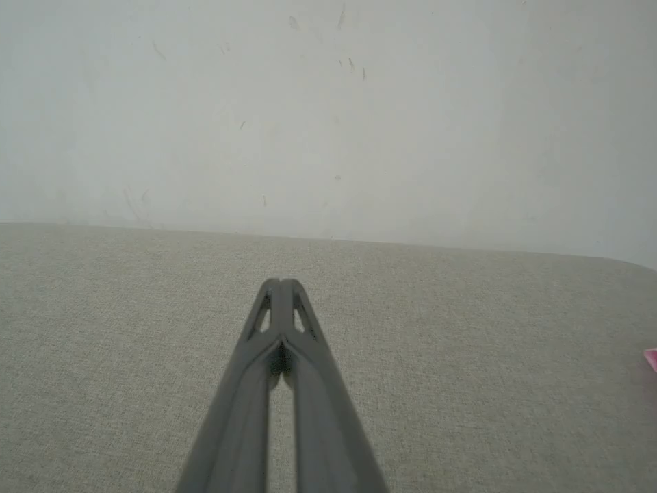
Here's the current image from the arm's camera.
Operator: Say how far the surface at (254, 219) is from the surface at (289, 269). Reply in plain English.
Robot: From the surface at (254, 219) to the surface at (289, 269) it is 0.254m.
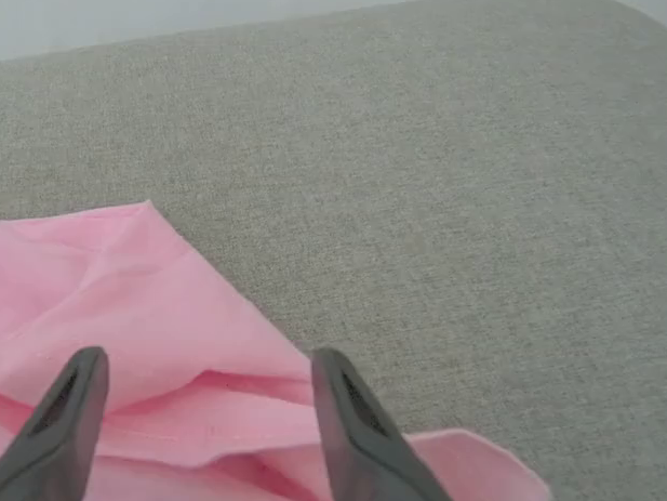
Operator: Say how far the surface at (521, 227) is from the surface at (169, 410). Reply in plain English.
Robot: From the surface at (521, 227) to the surface at (169, 410) it is 0.168m.
